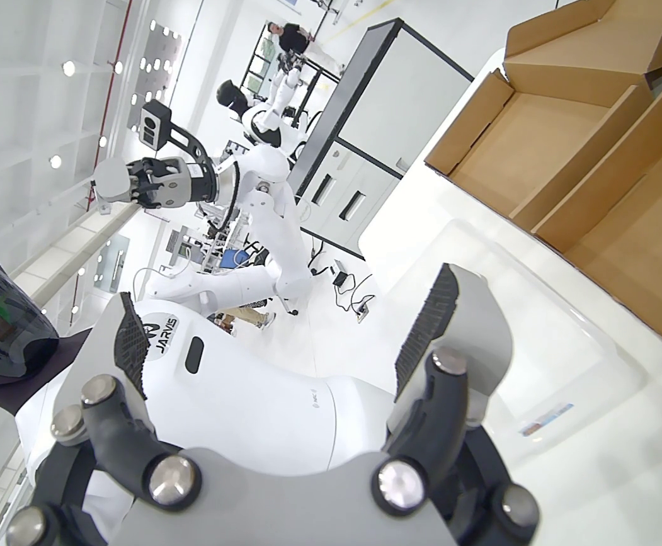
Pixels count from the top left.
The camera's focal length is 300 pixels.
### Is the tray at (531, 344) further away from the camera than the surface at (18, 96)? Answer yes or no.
No.

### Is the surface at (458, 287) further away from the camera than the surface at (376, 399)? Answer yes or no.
No.

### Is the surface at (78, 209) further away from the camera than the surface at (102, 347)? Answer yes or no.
Yes.

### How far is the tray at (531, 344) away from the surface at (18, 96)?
4.70 m.

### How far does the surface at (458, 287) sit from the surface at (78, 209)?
5.97 m.

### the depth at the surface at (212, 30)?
4.20 m.

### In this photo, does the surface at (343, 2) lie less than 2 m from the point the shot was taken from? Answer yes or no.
No.

